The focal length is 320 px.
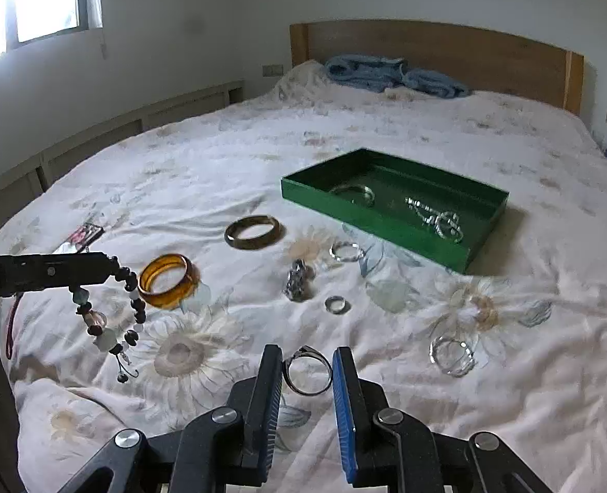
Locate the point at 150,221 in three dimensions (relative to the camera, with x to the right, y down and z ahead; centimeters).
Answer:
(-25.0, -4.4, 48.0)

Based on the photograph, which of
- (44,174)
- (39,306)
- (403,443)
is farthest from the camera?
(44,174)

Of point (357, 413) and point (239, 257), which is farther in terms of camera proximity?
point (239, 257)

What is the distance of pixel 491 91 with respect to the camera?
4.681ft

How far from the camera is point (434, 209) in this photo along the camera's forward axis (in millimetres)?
456

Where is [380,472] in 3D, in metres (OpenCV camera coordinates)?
(0.018, 0.053, 0.060)

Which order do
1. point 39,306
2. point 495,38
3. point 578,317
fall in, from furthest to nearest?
point 495,38
point 39,306
point 578,317

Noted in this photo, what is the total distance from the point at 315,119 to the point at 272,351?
105.9 cm

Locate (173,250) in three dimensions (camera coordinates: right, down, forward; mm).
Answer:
(-174, 3, 404)

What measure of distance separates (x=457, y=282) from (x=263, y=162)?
1.570 ft

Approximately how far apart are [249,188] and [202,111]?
1.713 metres

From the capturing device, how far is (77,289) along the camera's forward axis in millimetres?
154

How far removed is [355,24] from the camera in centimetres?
161.6

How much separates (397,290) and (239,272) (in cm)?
17.4

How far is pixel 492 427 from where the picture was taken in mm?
179

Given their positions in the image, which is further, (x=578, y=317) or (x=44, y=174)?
(x=44, y=174)

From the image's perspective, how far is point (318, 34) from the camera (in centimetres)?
174.8

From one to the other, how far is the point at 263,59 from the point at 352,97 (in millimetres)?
1027

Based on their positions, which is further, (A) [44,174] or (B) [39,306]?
(A) [44,174]

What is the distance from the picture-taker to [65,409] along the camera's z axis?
215mm

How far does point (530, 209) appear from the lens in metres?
0.441

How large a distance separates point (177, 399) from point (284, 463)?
100mm

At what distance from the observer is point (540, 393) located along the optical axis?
191 millimetres
